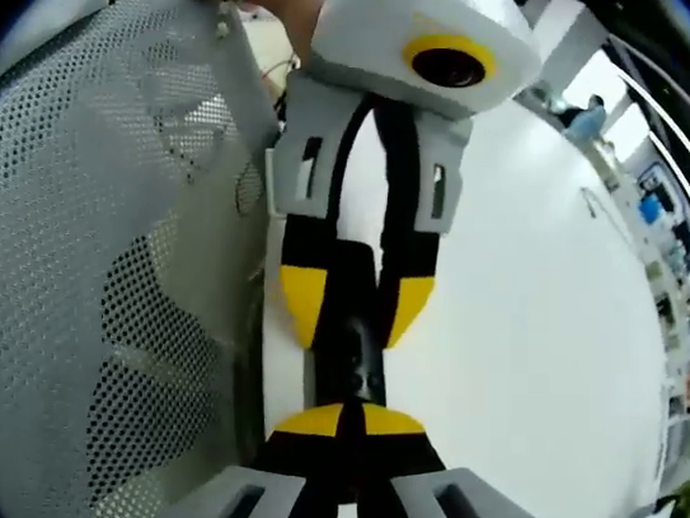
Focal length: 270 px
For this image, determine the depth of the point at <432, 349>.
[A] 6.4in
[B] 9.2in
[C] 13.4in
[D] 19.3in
A
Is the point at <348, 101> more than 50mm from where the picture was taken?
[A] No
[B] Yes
B
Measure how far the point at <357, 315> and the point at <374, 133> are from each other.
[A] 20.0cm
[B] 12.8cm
A
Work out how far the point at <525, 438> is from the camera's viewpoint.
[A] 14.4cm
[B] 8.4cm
A
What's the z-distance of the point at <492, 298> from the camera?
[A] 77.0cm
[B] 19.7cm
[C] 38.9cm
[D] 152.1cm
B
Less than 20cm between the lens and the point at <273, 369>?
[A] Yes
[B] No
A
